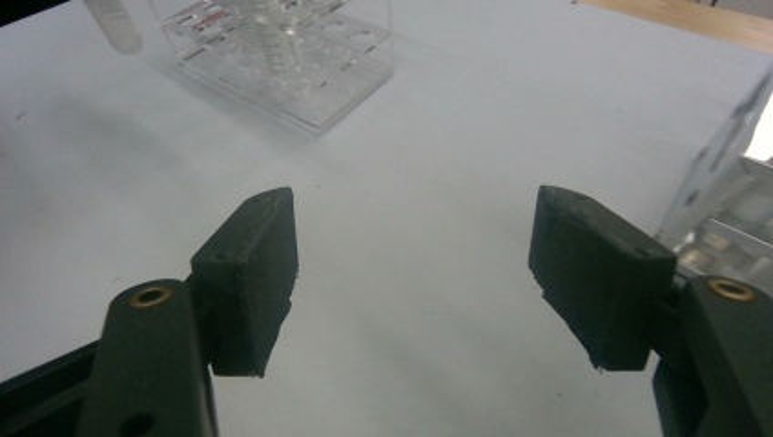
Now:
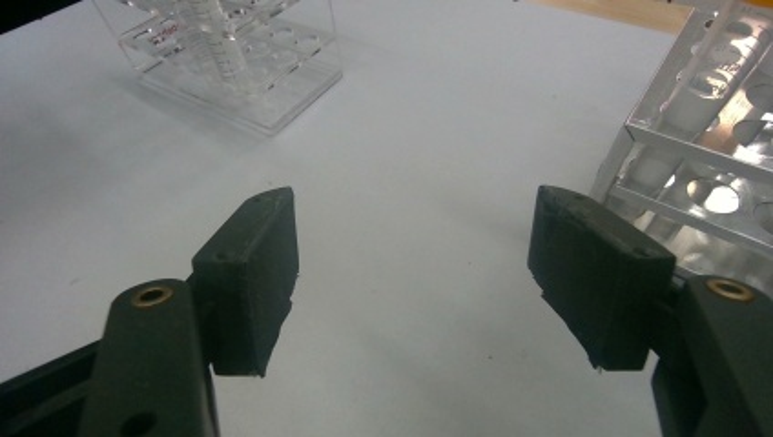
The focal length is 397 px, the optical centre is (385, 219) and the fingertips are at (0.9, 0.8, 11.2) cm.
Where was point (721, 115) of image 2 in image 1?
out of view
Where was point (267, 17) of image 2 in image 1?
[326, 11]
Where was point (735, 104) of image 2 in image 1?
out of view
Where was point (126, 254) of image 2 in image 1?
[168, 252]
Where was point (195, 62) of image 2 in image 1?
[242, 53]
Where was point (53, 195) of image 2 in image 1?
[92, 186]
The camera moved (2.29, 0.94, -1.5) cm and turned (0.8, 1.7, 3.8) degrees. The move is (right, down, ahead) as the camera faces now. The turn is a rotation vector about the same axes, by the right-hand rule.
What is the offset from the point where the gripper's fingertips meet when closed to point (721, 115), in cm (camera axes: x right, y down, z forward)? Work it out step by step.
Match in image 1: out of view, so can't triangulate
Depth ≈ 14.3 cm
Right of the camera = (x - centre x) × depth / focal length = (721 - 385) × 14.3 / 397 = 12.1 cm
Down from the camera = (y - centre y) × depth / focal length = (115 - 219) × 14.3 / 397 = -3.7 cm
From the fingertips = (right, down, depth) - fingertips = (12.1, -3.7, 14.3) - (0.9, 0.8, 11.2) = (11.2, -4.5, 3.1) cm
Between the fingers? no
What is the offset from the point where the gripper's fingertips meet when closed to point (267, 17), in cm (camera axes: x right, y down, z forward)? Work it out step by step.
Match in image 1: (326, 11)
Lens distortion: small
Without the rotation = (326, 11) rotated by (-0.8, -1.7, -3.8) degrees = (301, 22)
Shift in x = 301 - 267 = 34 px
Pixels from centre = 301 - 385 = -84 px
Depth = (focal length × move right - pixels from centre × move ahead) / shift = (397 × 2.29 - (-84) × (-1.5)) / 34 = (909.13 - 126) / 34 = 783.13 / 34 = 23.0 cm
Right of the camera ≈ -6.9 cm
Down from the camera ≈ -11.9 cm
From the fingertips = (right, down, depth) - fingertips = (-6.9, -11.9, 23.0) - (0.9, 0.8, 11.2) = (-7.8, -12.7, 11.8) cm
Between the fingers? no
